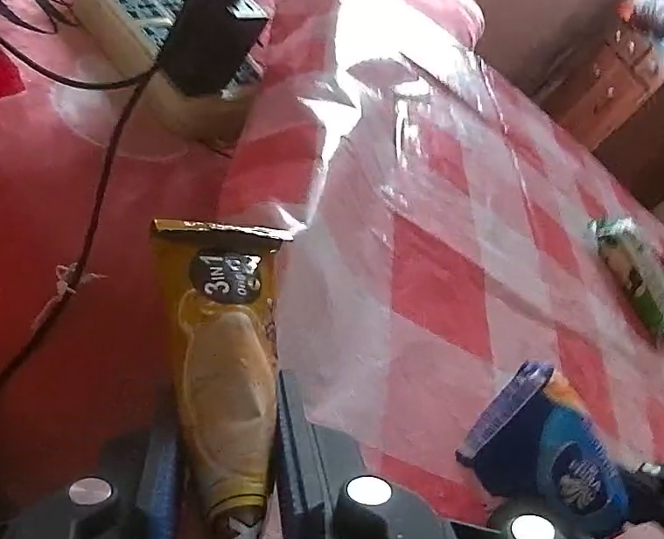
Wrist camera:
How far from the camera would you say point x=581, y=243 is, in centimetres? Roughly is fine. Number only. 37
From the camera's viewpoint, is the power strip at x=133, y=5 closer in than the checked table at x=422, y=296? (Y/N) N
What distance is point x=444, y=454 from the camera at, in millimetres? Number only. 164
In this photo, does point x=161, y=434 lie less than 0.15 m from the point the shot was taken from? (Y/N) Y
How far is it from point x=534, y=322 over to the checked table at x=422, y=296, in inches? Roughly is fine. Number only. 3
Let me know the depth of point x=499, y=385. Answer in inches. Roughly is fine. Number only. 8
